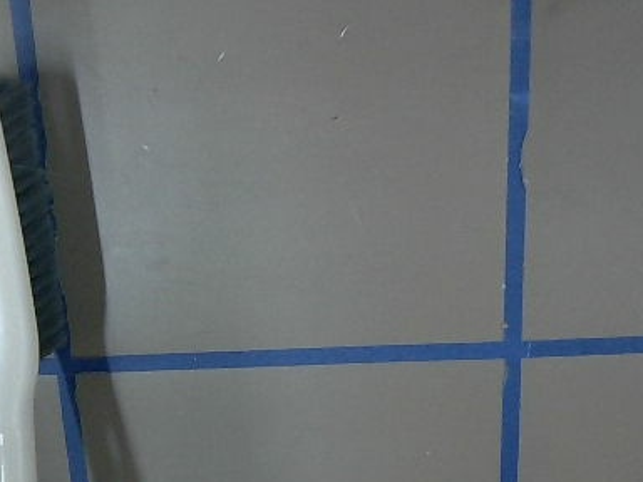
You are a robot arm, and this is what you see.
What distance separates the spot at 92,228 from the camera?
40.6 cm.

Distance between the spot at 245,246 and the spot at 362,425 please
12.2 cm.

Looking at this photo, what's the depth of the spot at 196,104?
39.1 cm.

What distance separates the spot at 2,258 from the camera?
34.7 cm.

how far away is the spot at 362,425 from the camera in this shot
43.7 cm.

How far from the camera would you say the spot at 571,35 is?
38.4 cm.

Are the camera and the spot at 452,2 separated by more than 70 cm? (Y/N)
N.

